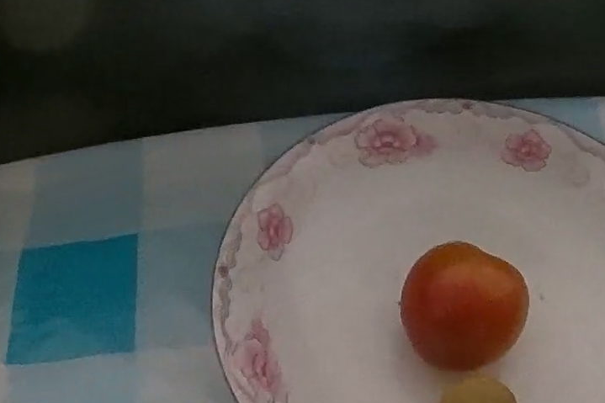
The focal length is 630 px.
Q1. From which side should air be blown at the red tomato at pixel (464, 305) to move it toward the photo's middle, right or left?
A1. right

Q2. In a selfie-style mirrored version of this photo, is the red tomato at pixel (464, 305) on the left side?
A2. yes

